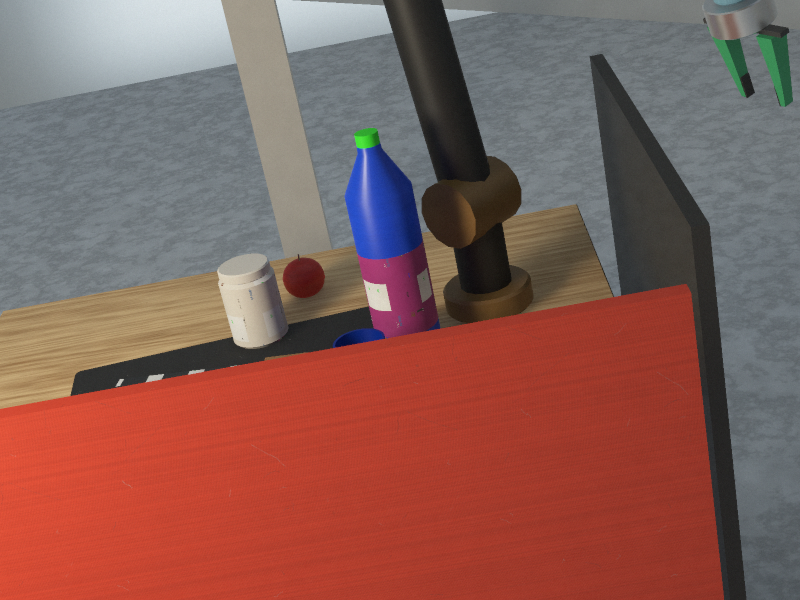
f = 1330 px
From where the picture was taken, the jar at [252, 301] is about 1.9 m away.
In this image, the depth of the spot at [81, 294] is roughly 4.0 m.
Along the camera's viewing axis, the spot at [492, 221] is 1.8 m out.
